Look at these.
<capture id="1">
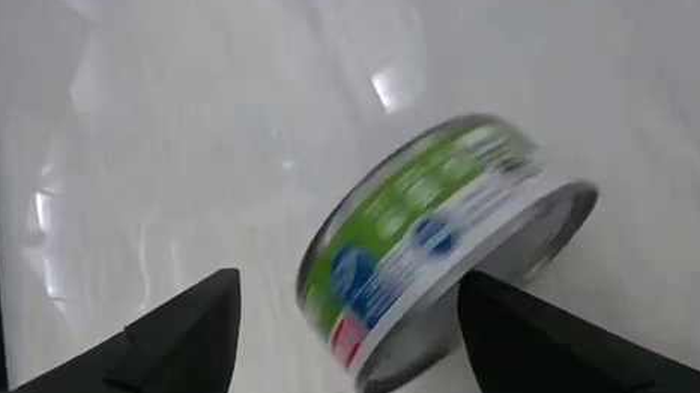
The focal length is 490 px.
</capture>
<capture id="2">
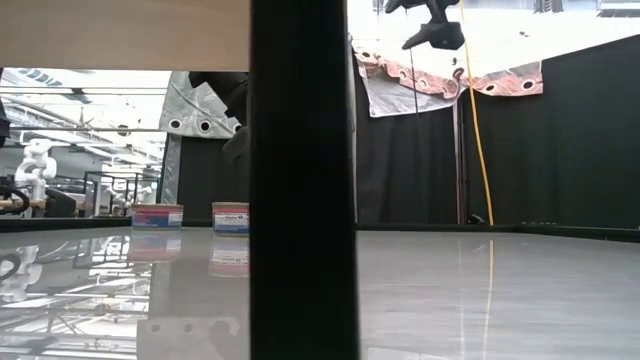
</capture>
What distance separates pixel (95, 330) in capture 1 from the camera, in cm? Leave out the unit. 24.8
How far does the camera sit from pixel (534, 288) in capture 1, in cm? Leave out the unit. 17.6
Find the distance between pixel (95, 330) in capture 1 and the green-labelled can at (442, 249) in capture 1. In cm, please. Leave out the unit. 22.4
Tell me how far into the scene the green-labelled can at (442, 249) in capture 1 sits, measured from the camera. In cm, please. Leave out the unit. 10.0
